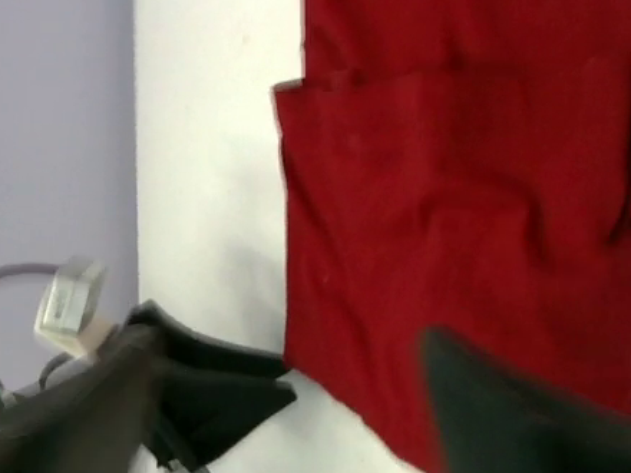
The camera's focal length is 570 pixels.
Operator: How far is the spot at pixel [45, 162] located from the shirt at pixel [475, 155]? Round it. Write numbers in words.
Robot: sixty-four centimetres
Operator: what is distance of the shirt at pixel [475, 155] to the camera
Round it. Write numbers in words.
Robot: twenty-five centimetres
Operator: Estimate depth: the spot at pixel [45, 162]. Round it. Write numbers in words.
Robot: seventy-three centimetres
